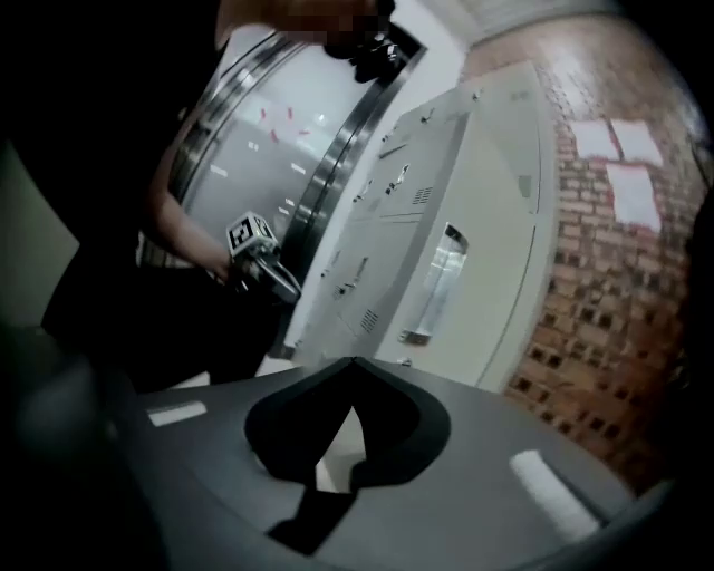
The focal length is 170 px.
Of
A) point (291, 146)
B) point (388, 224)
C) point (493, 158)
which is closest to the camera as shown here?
point (493, 158)

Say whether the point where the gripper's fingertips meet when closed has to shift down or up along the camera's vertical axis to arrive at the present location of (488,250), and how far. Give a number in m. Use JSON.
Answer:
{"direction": "up", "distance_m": 0.136}

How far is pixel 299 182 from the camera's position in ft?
3.022

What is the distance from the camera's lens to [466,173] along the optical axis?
0.401 metres

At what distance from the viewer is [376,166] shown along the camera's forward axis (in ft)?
2.932

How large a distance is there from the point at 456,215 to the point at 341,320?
1.799 ft

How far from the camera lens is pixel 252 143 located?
0.768 meters

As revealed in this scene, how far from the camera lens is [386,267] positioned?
555 mm

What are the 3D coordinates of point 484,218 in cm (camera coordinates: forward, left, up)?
(36.4, -33.3, 17.0)

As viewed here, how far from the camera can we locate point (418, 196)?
20.65 inches

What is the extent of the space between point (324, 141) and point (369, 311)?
114.3 centimetres

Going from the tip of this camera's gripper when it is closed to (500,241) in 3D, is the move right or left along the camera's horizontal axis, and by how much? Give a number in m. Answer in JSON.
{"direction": "right", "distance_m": 0.360}

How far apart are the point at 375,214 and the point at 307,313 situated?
656 millimetres

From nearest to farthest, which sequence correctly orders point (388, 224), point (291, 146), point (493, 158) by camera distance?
point (493, 158) < point (388, 224) < point (291, 146)

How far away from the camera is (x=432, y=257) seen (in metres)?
0.440

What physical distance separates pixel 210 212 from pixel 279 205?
42.8cm

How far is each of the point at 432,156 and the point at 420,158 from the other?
73 millimetres

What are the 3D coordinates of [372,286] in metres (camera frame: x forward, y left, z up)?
(0.587, -0.051, -0.011)

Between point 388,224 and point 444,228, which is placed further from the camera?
point 388,224

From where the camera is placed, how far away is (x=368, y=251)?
2.205 ft

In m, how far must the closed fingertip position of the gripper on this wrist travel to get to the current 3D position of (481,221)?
0.478

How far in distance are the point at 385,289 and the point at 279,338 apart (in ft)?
2.416

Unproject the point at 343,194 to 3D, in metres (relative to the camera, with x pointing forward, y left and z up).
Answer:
(0.944, 0.086, 0.532)

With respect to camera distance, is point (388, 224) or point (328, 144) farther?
point (328, 144)

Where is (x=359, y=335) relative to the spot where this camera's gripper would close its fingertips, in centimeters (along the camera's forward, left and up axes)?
(45.0, -1.5, -12.4)

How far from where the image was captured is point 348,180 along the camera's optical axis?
37.34 inches

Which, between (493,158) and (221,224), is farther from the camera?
(221,224)
